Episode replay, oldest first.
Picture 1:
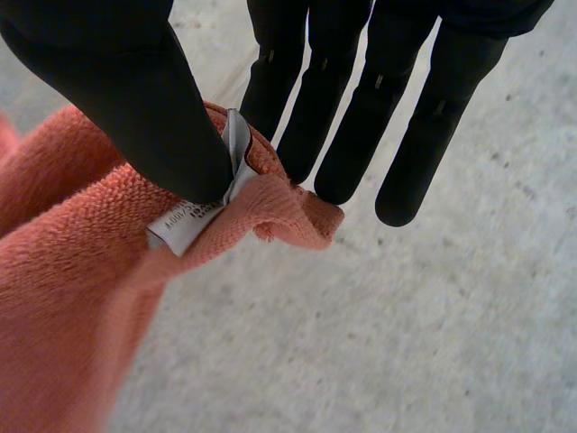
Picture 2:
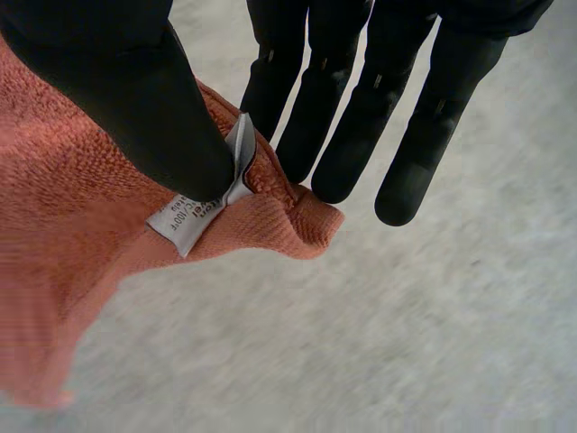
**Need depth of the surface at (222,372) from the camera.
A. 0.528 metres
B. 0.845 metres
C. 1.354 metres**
A.

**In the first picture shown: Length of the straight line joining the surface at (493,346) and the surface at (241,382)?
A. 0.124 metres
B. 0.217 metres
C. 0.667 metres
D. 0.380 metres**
D.

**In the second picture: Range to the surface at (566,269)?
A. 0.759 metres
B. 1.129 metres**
A.

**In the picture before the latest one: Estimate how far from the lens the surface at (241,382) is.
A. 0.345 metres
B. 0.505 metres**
B.

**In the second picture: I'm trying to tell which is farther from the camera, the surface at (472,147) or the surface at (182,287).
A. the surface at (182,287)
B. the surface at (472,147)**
B.

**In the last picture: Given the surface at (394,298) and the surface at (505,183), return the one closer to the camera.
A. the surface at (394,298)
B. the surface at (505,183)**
A.

